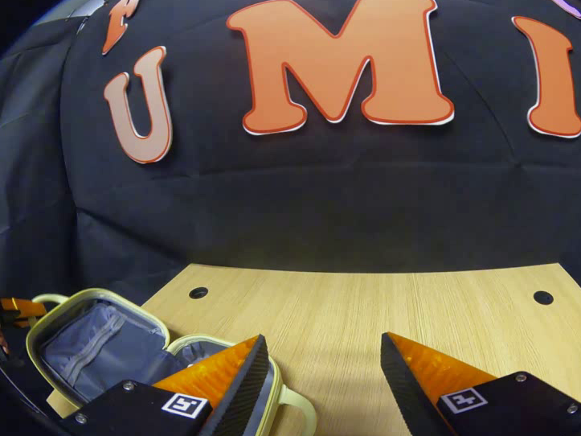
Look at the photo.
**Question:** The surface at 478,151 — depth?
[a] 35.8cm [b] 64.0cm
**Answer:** [a]

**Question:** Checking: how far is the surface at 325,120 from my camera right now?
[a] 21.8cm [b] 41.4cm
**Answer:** [b]

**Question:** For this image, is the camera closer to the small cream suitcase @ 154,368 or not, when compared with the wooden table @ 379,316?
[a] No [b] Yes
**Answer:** [b]

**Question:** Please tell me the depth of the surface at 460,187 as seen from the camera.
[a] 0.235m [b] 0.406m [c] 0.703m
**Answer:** [b]

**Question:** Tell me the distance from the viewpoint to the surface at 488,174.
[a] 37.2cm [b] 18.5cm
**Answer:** [a]

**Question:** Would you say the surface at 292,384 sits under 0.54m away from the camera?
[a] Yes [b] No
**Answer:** [a]

